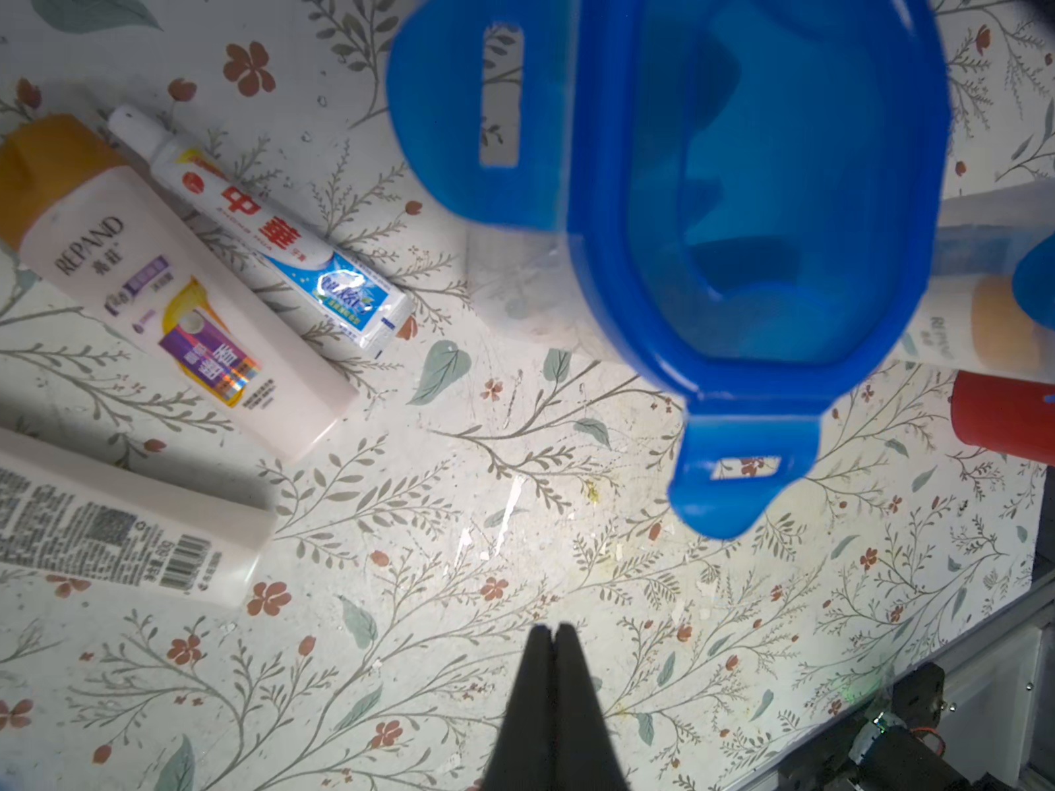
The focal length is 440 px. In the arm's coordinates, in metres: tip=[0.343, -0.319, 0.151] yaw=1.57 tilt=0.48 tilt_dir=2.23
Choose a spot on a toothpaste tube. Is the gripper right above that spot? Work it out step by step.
Toothpaste tube: at (272, 239)
Spot straight below the gripper: (442, 459)
Offset right in the picture ≈ -0.060 m
Offset up in the picture ≈ 0.091 m
Picture right, in the arm's axes = (cos(yaw), sin(yaw)) = (cos(1.57), sin(1.57)) = (0.001, 1.000)
Picture up, in the arm's axes = (-sin(yaw), cos(yaw)) = (-1.000, 0.001)
Move = offset right * picture right + offset up * picture up = -0.060 * (0.001, 1.000) + 0.091 * (-1.000, 0.001) = (-0.091, -0.060) m
Goal = tip + move = (0.343, -0.319) + (-0.091, -0.060) = (0.252, -0.379) m
Length of the move = sqrt((-0.091)^2 + (-0.060)^2) = 0.109 m
Lined up (within 0.02 m)? 0.109 >= 0.02, so no
